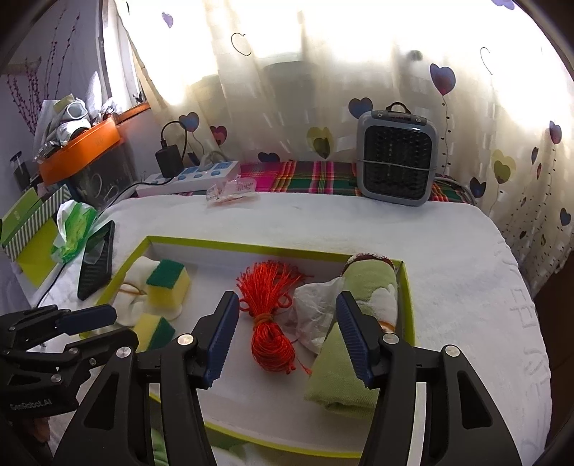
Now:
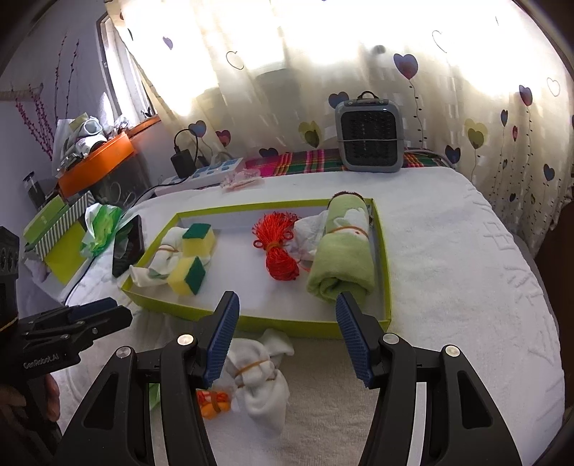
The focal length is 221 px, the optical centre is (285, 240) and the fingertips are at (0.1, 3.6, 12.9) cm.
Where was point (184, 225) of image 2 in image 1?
[156, 255]
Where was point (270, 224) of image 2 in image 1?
[262, 282]
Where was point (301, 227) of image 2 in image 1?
[304, 299]
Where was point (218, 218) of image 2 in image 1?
[196, 252]
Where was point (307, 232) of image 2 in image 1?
[313, 310]
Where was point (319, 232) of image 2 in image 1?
[329, 311]
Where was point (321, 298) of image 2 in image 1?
[321, 407]
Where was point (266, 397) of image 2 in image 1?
out of view
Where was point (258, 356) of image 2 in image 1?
out of view
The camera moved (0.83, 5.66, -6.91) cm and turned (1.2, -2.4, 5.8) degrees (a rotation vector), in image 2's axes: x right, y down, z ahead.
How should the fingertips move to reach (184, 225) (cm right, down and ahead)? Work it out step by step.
In image 1: (156, 255)
Lens distortion: noticeable, but triangulation still works here
With the camera's turn undone = (156, 255) rotated by (-1.2, 2.4, -5.8) degrees = (170, 271)
Parallax in y = 271 - 225 = 46 px
Pixels from centre = 271 - 240 = 31 px
Depth = (focal length * move down - pixels from centre * move ahead) / parallax = (221 * 5.66 - 31 * (-6.91)) / 46 = (1250.86 - (-214.21)) / 46 = 1465.07 / 46 = 31.8 cm
Right of the camera: about -15.5 cm
Down from the camera: about -2.3 cm
Offset = (right, down, depth) - fingertips = (-15.5, -2.3, 31.8) - (0.1, 3.6, 12.9) = (-15.6, -5.9, 18.9) cm
Between the fingers? no
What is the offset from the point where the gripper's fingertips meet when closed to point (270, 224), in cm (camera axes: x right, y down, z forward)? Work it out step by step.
In image 1: (262, 282)
Lens distortion: small
With the camera's turn undone = (262, 282) rotated by (-1.2, 2.4, -5.8) degrees = (276, 288)
Parallax in y = 288 - 224 = 64 px
Pixels from centre = 288 - 240 = 48 px
Depth = (focal length * move down - pixels from centre * move ahead) / parallax = (221 * 5.66 - 48 * (-6.91)) / 64 = (1250.86 - (-331.68)) / 64 = 1582.54 / 64 = 24.7 cm
Right of the camera = (x - centre x) * depth / focal length = (270 - 285) * 24.7 / 221 = -1.7 cm
Down from the camera = (y - centre y) * depth / focal length = (224 - 240) * 24.7 / 221 = -1.8 cm
Offset = (right, down, depth) - fingertips = (-1.7, -1.8, 24.7) - (0.1, 3.6, 12.9) = (-1.8, -5.4, 11.8) cm
Between the fingers? no
